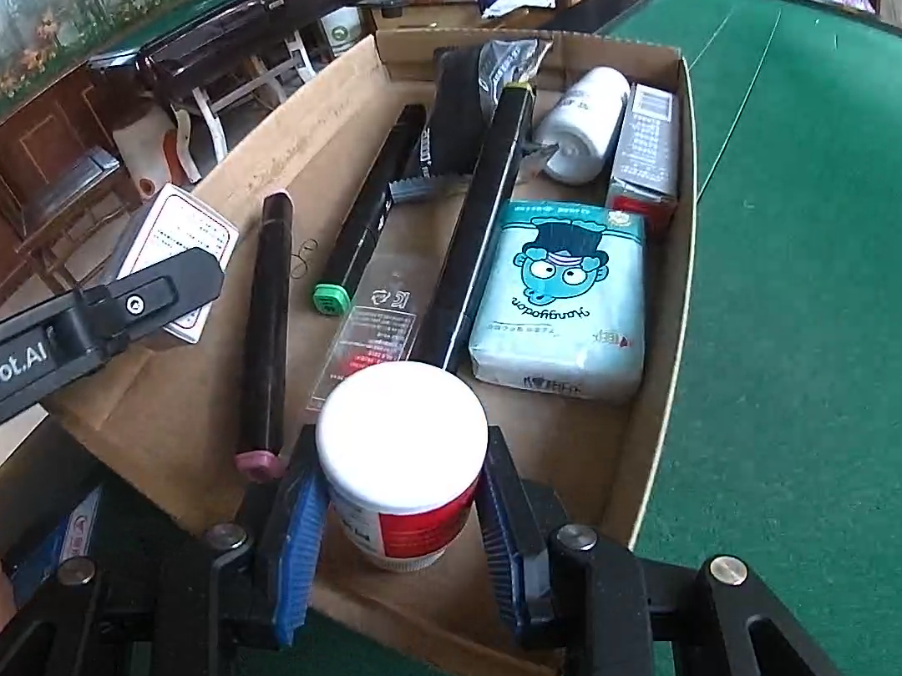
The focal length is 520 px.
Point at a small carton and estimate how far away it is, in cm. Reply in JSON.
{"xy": [646, 158], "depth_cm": 18.7}
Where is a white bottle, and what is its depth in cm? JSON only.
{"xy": [587, 120], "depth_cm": 19.9}
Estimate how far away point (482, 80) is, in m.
0.217
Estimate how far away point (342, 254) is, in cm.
19.9
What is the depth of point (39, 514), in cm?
17.9
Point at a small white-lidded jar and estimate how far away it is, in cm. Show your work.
Pixel: (403, 462)
Endpoints: (315, 442), (477, 485)
Apparent size = sqrt((477 - 315)^2 + (485 - 442)^2) = 168 px
True size ≈ 3.2 cm
Depth = focal length * true size / apparent size = 520 * 3.2 / 168 = 9.9 cm
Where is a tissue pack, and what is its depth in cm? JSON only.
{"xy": [562, 300], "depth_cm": 15.6}
